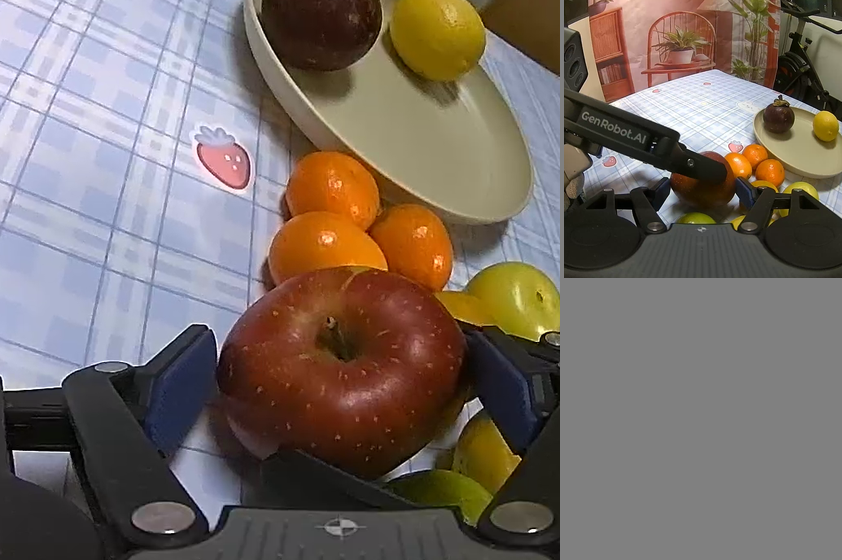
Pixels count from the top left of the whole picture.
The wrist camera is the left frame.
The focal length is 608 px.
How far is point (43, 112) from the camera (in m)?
0.172
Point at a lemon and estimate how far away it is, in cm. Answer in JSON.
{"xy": [440, 32], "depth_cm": 33.6}
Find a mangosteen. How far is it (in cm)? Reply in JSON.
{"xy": [322, 15], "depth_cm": 26.4}
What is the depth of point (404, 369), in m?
0.121
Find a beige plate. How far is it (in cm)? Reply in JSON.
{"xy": [435, 150], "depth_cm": 30.3}
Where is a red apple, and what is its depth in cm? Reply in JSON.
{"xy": [342, 378], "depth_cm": 11.9}
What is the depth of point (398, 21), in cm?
34.3
